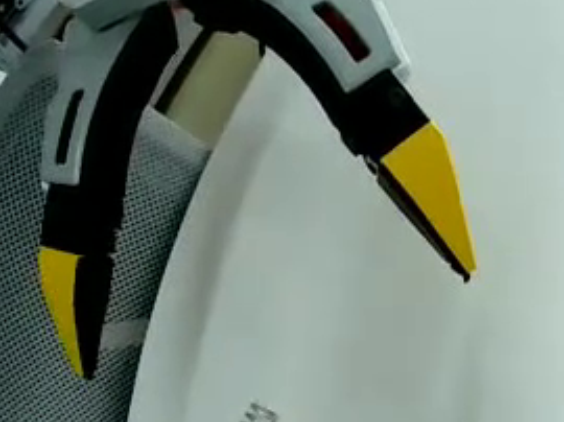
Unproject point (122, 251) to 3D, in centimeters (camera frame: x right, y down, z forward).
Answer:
(-10.9, 2.3, 28.5)

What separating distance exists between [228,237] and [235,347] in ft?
0.216

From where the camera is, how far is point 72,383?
26.5 cm

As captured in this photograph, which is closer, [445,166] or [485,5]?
[445,166]

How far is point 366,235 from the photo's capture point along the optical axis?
0.747 feet

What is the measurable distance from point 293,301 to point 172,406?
0.098 metres

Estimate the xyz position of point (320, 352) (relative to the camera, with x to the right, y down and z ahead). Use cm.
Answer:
(1.7, 6.9, 21.2)

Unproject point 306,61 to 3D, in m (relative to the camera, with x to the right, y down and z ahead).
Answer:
(0.005, -0.047, 0.135)

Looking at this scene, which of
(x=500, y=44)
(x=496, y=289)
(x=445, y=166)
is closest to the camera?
(x=445, y=166)

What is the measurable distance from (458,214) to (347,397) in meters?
0.117

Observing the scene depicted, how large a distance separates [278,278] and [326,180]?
61mm

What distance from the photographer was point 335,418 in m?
0.195

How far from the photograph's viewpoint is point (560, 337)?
0.537ft

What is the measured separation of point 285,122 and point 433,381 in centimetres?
18.3

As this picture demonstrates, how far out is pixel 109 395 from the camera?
0.279 meters

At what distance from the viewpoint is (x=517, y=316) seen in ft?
0.581

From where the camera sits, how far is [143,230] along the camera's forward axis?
29.4cm

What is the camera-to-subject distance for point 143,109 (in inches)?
6.24

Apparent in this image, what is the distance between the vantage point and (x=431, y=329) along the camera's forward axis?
0.632ft

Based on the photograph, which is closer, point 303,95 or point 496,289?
point 496,289

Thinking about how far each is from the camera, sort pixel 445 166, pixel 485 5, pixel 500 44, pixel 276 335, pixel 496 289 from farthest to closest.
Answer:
pixel 485 5 → pixel 500 44 → pixel 276 335 → pixel 496 289 → pixel 445 166

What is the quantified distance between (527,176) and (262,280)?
0.503 feet

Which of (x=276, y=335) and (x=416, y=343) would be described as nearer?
(x=416, y=343)
